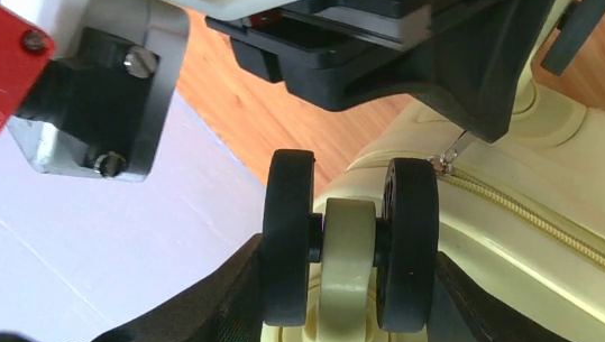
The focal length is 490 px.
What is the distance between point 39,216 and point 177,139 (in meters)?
0.17

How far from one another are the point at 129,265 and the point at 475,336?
508mm

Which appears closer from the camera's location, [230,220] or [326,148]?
[326,148]

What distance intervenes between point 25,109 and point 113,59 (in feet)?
0.06

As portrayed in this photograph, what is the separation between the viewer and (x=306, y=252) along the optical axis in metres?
0.13

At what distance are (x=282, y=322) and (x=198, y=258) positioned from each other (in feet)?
1.49

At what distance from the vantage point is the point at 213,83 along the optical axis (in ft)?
1.84

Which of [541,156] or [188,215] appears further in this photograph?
[188,215]

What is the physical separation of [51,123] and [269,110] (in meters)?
0.44

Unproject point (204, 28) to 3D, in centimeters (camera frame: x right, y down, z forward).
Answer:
(-9.7, -14.5, 51.3)

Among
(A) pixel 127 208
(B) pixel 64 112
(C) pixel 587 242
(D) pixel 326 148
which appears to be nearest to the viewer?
(B) pixel 64 112

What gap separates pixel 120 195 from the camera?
1.818ft

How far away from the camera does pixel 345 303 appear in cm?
13.6

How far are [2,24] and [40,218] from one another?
48.5 centimetres

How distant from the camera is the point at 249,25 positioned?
0.13m

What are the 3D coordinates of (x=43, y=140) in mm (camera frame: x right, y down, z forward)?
(-47, -5, 95)

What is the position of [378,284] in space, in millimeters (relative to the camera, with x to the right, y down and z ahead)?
(23, 33, 139)

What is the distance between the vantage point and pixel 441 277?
11.3cm

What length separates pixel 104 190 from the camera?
0.55 metres

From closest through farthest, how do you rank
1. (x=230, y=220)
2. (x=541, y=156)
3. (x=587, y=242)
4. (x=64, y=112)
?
(x=64, y=112)
(x=587, y=242)
(x=541, y=156)
(x=230, y=220)

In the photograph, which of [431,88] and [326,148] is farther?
[326,148]

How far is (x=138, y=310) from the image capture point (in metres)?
0.52

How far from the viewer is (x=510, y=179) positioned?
201 mm
